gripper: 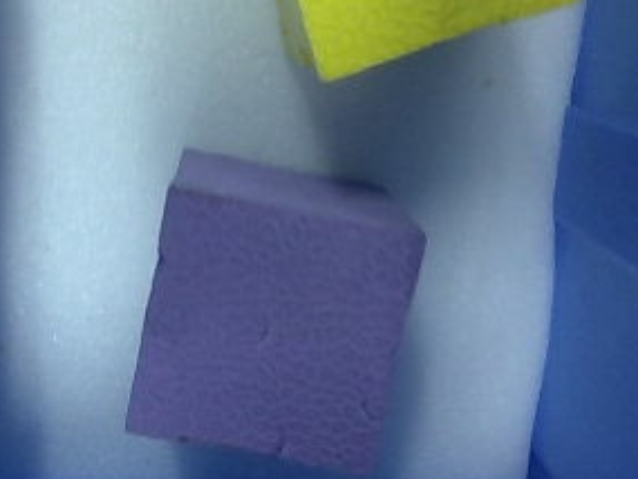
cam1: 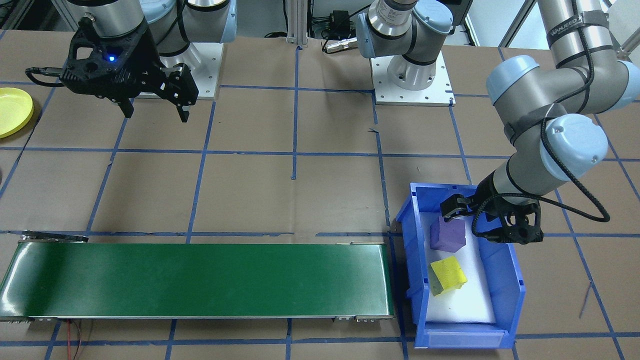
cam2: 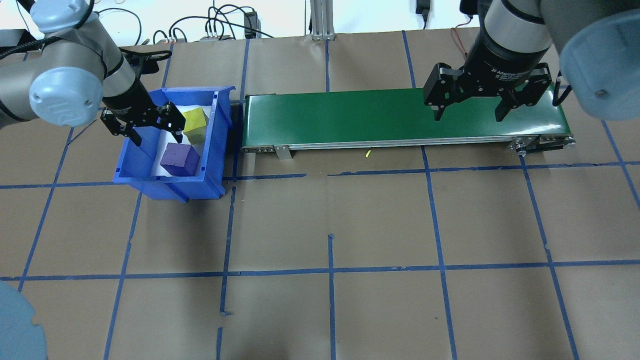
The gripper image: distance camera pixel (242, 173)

Approximately 26.4 cm

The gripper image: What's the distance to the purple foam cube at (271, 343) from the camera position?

Approximately 23.8 cm

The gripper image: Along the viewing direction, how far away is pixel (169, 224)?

Approximately 23.0 cm

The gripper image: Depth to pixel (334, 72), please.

Approximately 22.5 cm

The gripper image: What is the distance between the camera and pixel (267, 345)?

Approximately 23.8 cm

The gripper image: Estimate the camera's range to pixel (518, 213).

Approximately 30.0 cm

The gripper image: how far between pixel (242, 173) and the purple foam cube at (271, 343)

Approximately 4.9 cm

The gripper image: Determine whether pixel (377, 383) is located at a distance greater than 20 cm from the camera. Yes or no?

Yes

